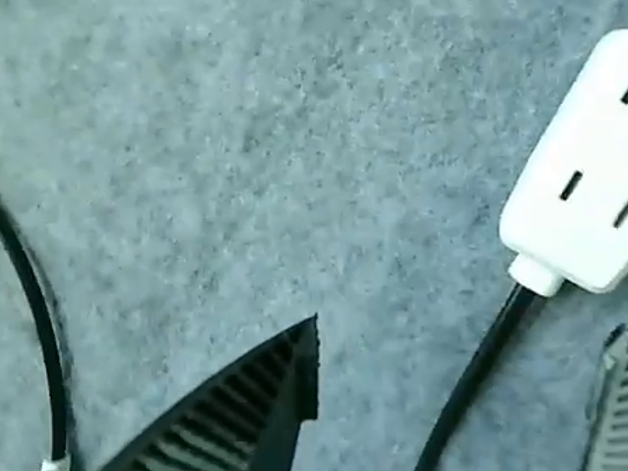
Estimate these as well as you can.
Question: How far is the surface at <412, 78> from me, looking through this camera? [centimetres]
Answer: 14.9 centimeters

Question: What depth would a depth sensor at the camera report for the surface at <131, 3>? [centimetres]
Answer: 16.8 centimeters

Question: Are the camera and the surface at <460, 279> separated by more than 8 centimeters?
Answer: yes

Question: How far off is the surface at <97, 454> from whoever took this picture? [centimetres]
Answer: 21.5 centimeters

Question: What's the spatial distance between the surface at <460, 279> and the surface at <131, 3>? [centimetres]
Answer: 11.0 centimeters

